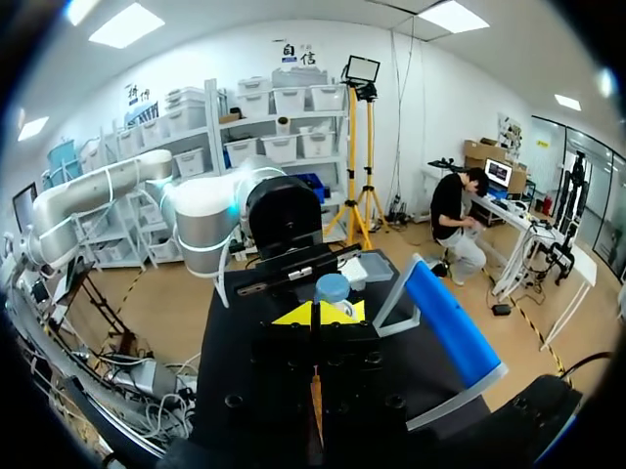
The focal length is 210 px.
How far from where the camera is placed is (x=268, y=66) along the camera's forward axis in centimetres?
165.8

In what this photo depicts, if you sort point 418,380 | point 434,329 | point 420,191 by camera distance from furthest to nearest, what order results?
point 420,191, point 418,380, point 434,329

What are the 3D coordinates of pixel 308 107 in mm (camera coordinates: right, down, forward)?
(-79, -1095, 1654)

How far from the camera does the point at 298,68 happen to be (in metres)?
1.722

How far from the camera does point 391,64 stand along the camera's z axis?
71.31 inches

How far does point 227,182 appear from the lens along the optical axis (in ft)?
1.042

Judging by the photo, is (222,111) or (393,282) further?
(222,111)

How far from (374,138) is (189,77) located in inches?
90.83

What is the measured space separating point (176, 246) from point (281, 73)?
223.1cm

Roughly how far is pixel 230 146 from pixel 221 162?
0.168 meters

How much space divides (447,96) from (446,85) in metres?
0.173

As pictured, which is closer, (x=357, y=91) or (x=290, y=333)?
(x=290, y=333)

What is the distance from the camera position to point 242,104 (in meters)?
1.465

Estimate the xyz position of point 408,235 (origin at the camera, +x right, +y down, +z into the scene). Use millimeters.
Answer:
(1118, 95, 2365)

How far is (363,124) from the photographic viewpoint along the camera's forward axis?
2107 mm

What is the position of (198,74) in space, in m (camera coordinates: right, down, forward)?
(-1.314, -1.694, 1.511)

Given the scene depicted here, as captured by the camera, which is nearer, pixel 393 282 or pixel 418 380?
pixel 418 380

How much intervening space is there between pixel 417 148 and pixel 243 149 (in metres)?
2.151

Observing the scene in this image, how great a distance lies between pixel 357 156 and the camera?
7.460ft

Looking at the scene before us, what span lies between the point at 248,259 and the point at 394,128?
7.535ft

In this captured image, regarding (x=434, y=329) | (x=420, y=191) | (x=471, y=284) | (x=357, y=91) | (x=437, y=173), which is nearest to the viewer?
(x=434, y=329)

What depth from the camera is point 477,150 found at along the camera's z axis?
218.3cm

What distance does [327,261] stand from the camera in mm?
199
